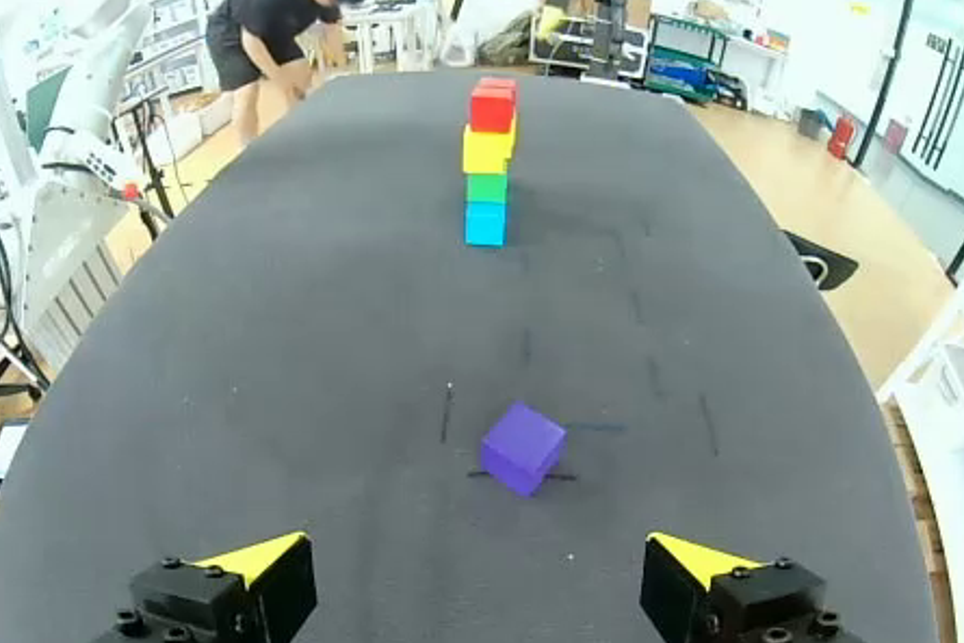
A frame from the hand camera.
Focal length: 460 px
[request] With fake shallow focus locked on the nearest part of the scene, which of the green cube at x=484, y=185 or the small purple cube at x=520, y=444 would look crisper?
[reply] The small purple cube
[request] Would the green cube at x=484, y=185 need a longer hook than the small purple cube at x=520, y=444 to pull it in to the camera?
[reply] Yes
